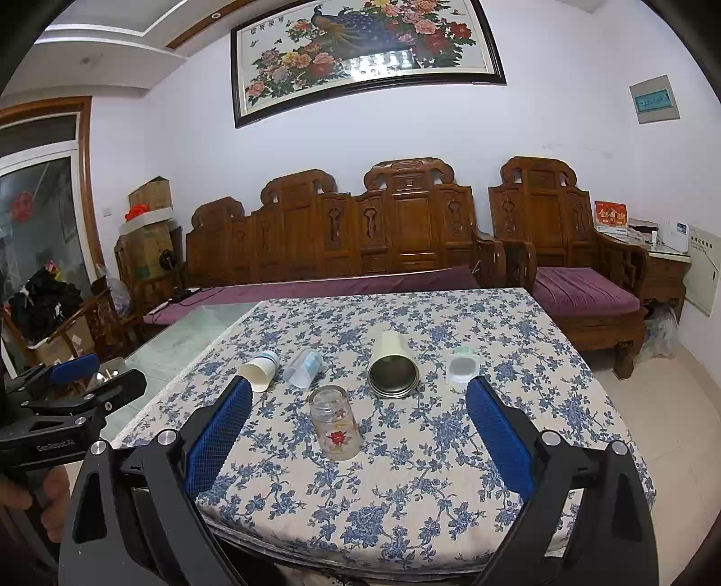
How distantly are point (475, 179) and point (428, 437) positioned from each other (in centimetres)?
148.1

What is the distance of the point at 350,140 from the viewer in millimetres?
1472

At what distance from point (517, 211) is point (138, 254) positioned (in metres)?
2.631

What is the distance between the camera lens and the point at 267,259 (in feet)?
5.792

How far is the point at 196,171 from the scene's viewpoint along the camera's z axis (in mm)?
1752

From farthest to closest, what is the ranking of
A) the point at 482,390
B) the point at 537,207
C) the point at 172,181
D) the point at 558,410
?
the point at 172,181
the point at 537,207
the point at 558,410
the point at 482,390

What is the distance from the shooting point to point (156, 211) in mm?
1675

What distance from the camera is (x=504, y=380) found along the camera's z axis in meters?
0.463

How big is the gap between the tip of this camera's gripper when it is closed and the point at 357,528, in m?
0.268

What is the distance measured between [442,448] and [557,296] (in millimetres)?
896

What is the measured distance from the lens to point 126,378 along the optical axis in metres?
0.124

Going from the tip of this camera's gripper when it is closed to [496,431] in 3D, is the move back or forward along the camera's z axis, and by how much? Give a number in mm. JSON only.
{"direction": "back", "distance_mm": 45}

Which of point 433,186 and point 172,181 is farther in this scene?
point 172,181

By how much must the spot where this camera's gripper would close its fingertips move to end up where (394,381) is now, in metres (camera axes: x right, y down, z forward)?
(0.064, 0.107, 0.369)

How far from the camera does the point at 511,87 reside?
110.9cm

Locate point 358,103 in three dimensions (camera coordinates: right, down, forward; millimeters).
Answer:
(-4, -1212, 1369)

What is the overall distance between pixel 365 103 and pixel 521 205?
1.099 m

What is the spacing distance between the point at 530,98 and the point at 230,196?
2.147 meters

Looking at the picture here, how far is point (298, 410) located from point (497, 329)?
1.658 ft

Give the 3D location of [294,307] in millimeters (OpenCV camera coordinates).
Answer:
(-228, 14, 956)

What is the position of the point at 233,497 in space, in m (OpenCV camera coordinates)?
(-0.181, 0.280, 0.298)

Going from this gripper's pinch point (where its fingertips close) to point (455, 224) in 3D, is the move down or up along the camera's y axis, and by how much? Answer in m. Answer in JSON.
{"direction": "up", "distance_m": 0.480}

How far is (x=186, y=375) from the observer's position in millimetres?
612

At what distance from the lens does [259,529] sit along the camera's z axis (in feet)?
0.845

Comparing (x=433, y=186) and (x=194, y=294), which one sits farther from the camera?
(x=194, y=294)

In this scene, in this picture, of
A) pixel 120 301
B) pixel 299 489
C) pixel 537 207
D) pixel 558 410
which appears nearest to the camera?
pixel 299 489

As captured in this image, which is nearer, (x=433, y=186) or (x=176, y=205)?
(x=433, y=186)
